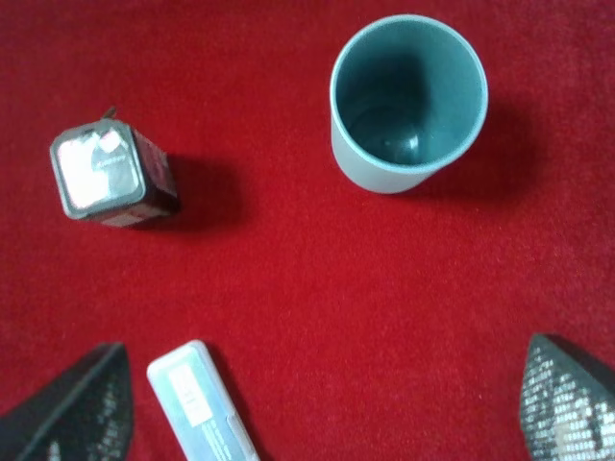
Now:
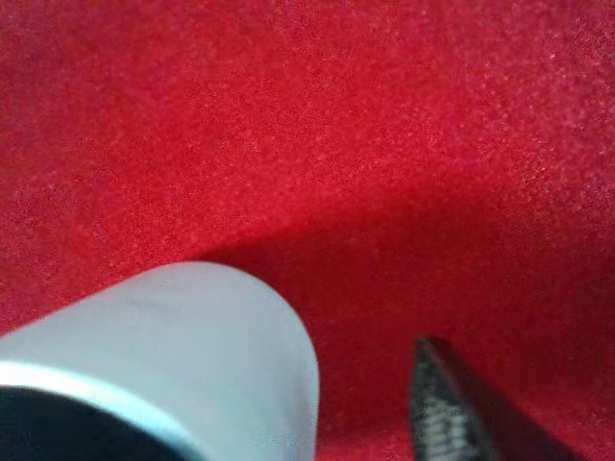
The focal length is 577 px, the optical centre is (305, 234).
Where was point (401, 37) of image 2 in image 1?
[513, 30]
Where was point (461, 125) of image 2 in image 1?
[528, 73]
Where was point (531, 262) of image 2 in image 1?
[542, 139]
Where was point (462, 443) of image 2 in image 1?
on the gripper
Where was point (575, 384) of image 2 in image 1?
[546, 199]
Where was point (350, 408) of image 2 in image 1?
[441, 184]
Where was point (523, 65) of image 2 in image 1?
[559, 57]
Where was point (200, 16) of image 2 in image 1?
out of view
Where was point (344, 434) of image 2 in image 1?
[435, 196]
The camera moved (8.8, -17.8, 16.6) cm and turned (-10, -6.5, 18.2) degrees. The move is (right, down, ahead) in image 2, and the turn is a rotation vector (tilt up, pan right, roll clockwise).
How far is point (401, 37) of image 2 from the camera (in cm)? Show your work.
In image 1: (513, 30)
Lens distortion: small
Corrected for the turn = (513, 30) rotated by (10, 6.5, -18.2) degrees = (510, -180)
Disparity in y = -180 - 37 = -217 px
Pixels from centre = -180 - 234 = -414 px
Depth = (focal length · move down - pixels from centre · move ahead) / disparity = (577 · (-17.8) - (-414) · 16.6) / (-217) = (-10270.6 - (-6872.4)) / (-217) = -3398.2 / (-217) = 15.7 cm
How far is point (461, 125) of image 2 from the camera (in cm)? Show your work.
In image 1: (528, 73)
Lens distortion: small
Corrected for the turn = (528, 73) rotated by (10, 6.5, -18.2) degrees = (540, -135)
Disparity in y = -135 - 125 = -260 px
Pixels from centre = -135 - 234 = -369 px
Depth = (focal length · move down - pixels from centre · move ahead) / disparity = (577 · (-17.8) - (-369) · 16.6) / (-260) = (-10270.6 - (-6125.4)) / (-260) = -4145.2 / (-260) = 15.9 cm
